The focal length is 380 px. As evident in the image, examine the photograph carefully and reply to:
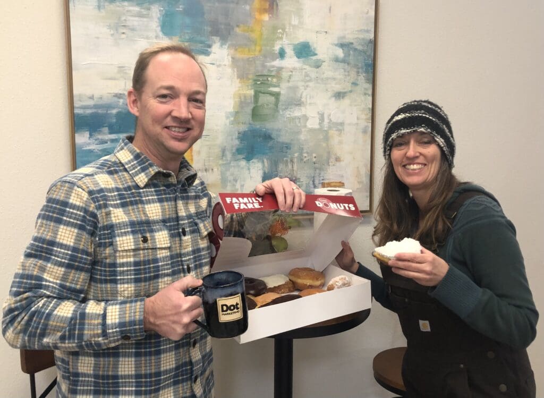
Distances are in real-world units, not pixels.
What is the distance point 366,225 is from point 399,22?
43.6 inches

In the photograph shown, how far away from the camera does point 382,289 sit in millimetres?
1526

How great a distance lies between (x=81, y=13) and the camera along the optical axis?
4.99 feet

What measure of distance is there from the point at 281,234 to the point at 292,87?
0.75 m

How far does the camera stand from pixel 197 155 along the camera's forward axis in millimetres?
1739

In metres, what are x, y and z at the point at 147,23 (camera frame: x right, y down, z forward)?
(-0.53, -0.74, 1.60)

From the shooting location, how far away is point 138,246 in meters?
1.01

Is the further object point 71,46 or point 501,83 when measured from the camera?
point 501,83

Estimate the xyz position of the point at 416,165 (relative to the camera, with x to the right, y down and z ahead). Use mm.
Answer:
(489, -113, 1276)

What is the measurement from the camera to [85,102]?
156 cm

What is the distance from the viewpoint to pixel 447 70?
84.4 inches

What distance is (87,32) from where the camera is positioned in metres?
1.53

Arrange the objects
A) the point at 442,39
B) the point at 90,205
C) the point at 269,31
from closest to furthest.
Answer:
1. the point at 90,205
2. the point at 269,31
3. the point at 442,39

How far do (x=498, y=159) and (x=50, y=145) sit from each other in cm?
242

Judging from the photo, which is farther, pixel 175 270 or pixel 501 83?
pixel 501 83

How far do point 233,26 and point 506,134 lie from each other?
1747mm

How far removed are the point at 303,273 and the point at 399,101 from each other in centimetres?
122

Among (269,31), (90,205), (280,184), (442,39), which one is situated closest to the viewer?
(90,205)

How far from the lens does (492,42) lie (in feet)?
7.23

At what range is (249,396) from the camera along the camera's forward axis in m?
2.02

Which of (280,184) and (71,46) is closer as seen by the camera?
(280,184)

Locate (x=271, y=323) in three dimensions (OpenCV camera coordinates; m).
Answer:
(0.00, 0.35, 1.04)

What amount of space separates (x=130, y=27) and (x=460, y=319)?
166 cm
